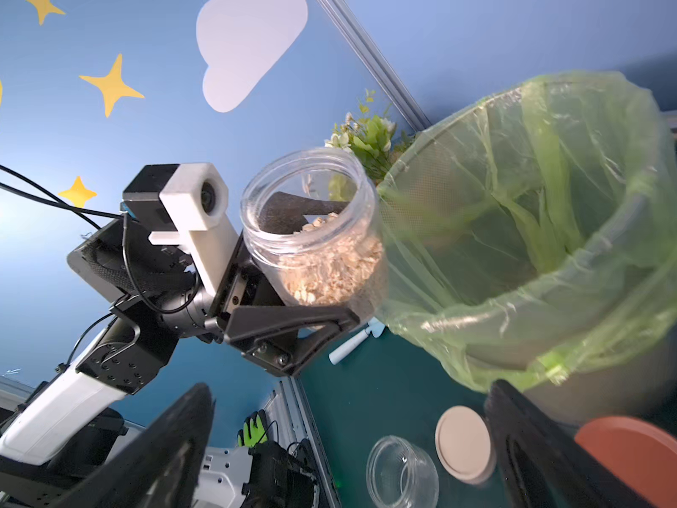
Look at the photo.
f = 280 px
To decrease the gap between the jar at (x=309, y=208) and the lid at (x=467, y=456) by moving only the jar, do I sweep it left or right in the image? right
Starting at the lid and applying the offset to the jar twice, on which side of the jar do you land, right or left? left
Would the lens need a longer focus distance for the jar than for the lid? no
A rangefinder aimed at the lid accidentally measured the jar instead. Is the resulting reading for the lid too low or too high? too low
